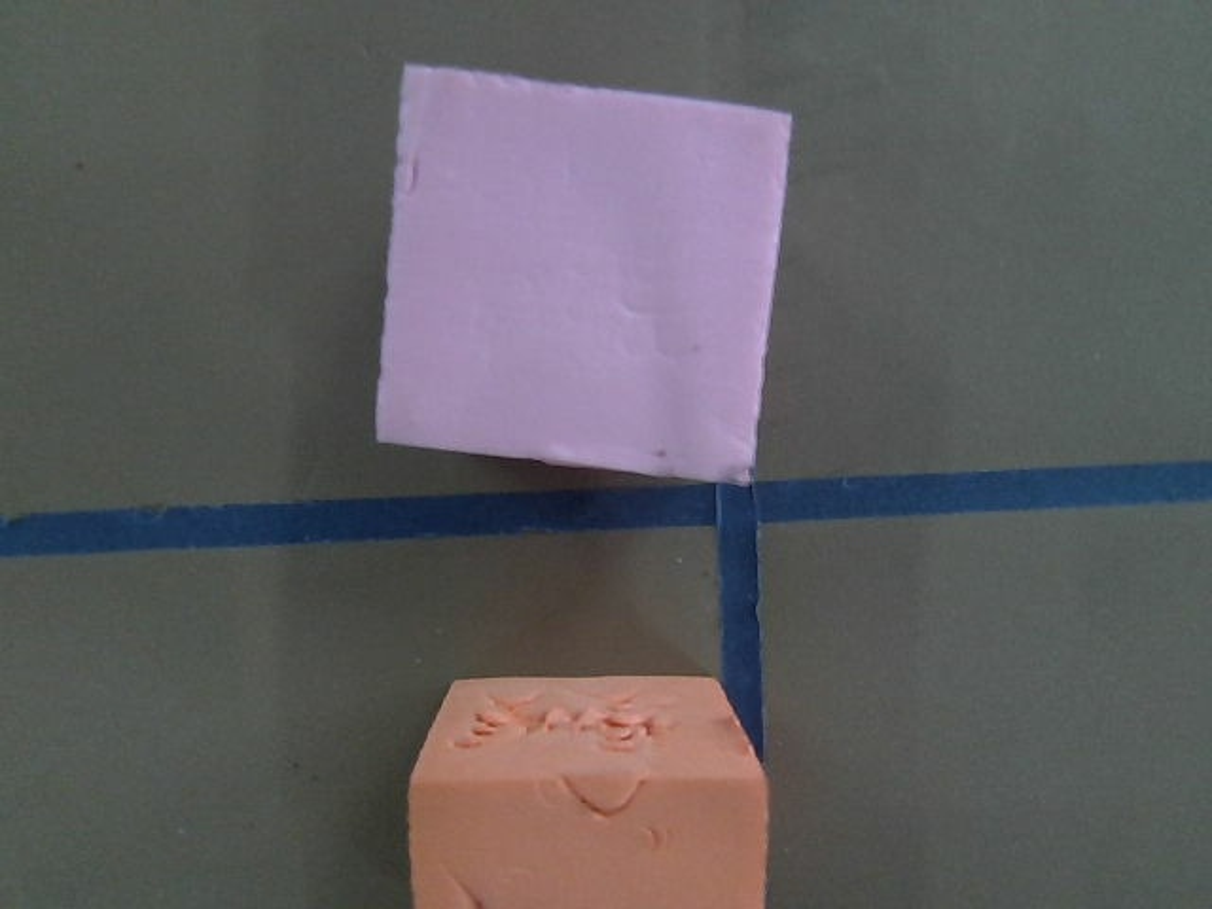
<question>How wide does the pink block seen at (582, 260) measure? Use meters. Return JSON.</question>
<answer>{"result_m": 0.062}</answer>
